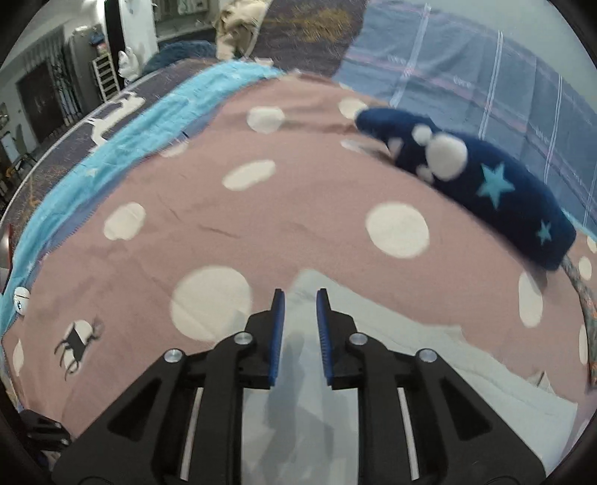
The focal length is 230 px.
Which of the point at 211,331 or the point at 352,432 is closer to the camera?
the point at 352,432

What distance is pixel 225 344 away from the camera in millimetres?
73

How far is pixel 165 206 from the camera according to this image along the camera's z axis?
0.263 meters

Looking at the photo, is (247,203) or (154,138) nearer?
(247,203)

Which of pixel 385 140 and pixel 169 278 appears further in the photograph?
pixel 385 140

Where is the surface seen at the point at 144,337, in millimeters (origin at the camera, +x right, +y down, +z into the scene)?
(-135, 87, 153)

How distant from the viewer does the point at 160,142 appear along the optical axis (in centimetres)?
35.5

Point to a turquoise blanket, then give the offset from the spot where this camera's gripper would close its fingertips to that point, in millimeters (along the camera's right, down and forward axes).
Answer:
[131,149], offset (-327, -206, 205)

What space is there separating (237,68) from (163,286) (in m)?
0.568

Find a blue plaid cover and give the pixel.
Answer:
(485, 75)

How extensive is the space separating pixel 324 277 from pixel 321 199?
9.3 centimetres

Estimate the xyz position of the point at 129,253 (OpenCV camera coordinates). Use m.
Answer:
(-0.198, 0.019, 0.216)

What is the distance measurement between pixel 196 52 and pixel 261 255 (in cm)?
99.0

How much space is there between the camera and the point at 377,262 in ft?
0.642

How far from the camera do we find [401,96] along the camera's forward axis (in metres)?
0.588

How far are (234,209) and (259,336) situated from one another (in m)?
0.184

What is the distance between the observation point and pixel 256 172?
11.35 inches

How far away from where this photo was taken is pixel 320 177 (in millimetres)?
270

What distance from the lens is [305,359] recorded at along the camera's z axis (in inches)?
5.72
